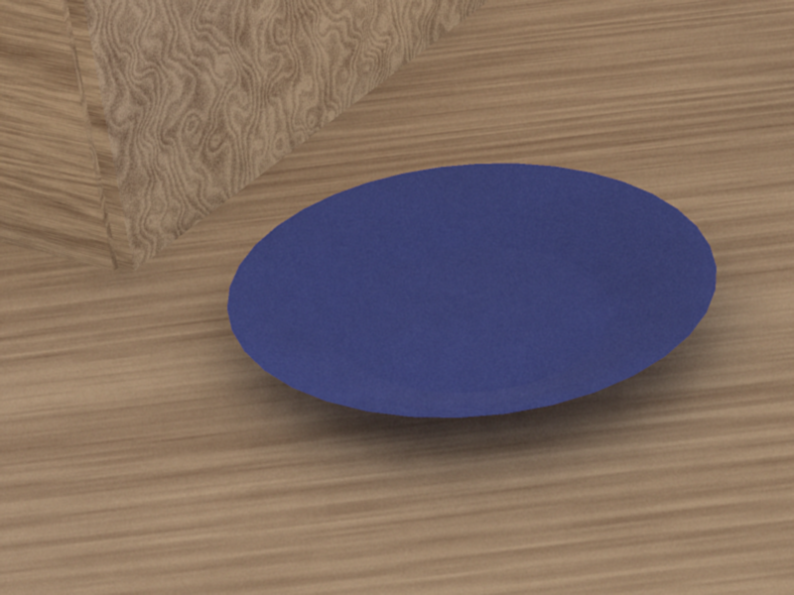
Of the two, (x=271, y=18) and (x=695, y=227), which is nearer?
(x=695, y=227)

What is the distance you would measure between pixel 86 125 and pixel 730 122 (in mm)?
310

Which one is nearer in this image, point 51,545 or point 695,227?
point 51,545

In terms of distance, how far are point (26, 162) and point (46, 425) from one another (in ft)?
0.486

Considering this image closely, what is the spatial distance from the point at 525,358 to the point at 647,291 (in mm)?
62

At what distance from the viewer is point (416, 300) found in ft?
2.653

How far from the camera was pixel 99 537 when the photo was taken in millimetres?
697

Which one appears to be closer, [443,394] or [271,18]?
[443,394]

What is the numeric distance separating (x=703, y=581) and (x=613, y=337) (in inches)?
5.69

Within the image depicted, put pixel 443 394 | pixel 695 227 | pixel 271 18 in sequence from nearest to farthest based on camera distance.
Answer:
1. pixel 443 394
2. pixel 695 227
3. pixel 271 18

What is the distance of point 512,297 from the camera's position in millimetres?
804

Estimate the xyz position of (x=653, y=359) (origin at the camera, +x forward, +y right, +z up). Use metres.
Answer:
(0.722, 0.095, -0.023)

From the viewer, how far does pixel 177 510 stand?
70.7 cm

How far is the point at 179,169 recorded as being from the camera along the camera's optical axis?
0.872 metres

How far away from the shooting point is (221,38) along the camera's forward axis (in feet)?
2.884

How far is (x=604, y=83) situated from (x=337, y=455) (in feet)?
1.078

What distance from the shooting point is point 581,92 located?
973mm

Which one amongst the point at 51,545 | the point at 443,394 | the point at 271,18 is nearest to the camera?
the point at 51,545

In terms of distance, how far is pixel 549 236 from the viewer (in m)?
0.838

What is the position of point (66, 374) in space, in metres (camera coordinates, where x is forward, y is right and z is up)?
(0.792, -0.135, -0.031)

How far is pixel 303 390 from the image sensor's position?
72.6cm

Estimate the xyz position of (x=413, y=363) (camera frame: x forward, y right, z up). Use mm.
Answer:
(768, 6, -26)

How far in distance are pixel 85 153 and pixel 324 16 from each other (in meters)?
0.168
